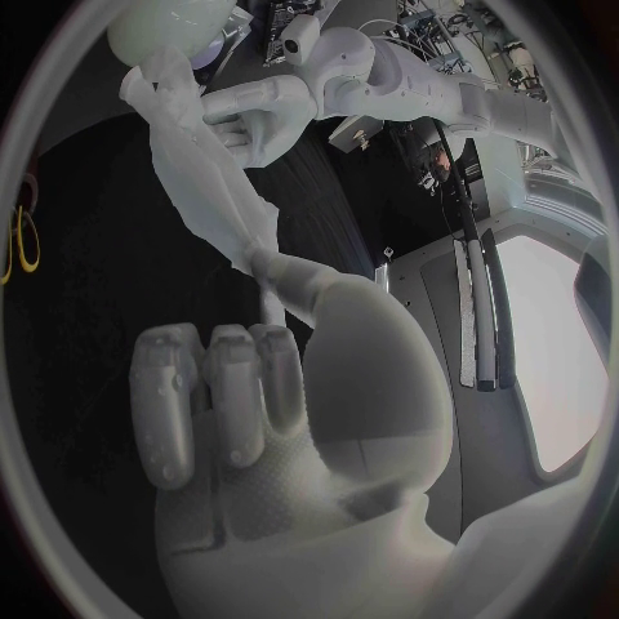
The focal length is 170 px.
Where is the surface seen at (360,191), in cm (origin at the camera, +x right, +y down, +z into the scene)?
(83.4, -140.2, 228.6)

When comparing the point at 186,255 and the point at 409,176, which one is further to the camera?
the point at 409,176

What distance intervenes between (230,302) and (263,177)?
708mm

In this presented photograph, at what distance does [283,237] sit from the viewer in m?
1.00

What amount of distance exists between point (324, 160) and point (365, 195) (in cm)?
75.7

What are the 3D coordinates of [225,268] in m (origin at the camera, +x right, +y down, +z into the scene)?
(-0.307, -0.125, 0.626)

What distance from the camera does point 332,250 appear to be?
5.087 feet

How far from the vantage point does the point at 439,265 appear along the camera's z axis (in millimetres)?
1900

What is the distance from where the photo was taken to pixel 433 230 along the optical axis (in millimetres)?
2129

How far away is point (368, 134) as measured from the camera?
157.2 cm

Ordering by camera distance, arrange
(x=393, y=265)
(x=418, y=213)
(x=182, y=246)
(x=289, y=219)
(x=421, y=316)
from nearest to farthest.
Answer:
1. (x=182, y=246)
2. (x=289, y=219)
3. (x=421, y=316)
4. (x=418, y=213)
5. (x=393, y=265)

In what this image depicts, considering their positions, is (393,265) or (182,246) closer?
(182,246)

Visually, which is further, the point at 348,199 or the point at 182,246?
the point at 348,199

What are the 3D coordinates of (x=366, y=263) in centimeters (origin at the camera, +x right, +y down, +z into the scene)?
(95.7, -55.7, 252.8)

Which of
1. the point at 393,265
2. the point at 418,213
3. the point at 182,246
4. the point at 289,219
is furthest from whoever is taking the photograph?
the point at 393,265

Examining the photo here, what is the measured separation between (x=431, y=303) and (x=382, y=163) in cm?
162.0

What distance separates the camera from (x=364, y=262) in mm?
2445

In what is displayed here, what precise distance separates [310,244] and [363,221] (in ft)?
5.64

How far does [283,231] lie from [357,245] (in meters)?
1.62

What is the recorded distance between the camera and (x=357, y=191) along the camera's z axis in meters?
2.30

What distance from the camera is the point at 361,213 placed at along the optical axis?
97.28 inches

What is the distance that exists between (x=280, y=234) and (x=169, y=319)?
2.374 ft

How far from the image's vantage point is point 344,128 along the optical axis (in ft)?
3.65
